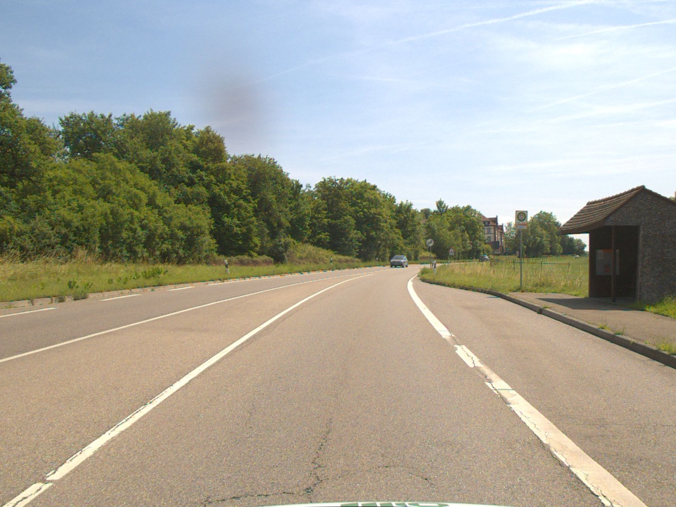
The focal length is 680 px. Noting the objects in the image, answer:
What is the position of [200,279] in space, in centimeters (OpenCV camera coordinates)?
(-683, 120, 3403)

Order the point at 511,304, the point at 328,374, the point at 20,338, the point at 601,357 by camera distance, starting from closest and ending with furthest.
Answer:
the point at 328,374 → the point at 601,357 → the point at 20,338 → the point at 511,304

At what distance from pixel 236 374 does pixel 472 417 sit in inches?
138

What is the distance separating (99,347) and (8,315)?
745 cm

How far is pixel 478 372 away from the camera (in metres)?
9.13

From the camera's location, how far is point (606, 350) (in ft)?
36.6

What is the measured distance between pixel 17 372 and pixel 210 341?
3.73 meters

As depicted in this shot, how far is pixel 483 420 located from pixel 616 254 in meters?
17.4

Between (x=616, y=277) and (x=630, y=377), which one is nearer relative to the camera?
(x=630, y=377)

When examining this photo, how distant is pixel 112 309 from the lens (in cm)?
1963

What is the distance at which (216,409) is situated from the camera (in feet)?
22.5

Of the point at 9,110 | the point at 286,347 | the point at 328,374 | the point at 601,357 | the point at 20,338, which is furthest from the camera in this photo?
the point at 9,110

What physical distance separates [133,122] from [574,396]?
59.3 m

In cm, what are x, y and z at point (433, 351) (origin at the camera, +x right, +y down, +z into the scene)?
(156, 152, 1108)

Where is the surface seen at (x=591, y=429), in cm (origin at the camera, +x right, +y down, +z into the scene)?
(231, 153, 616)

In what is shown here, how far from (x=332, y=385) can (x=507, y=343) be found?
4955 mm

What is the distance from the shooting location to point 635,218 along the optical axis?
1837 cm

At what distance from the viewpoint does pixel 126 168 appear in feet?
157

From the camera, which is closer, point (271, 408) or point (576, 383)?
point (271, 408)

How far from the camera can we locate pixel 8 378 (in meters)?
8.65

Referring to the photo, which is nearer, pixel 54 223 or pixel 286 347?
pixel 286 347

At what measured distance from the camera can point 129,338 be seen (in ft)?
41.6

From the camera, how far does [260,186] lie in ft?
220
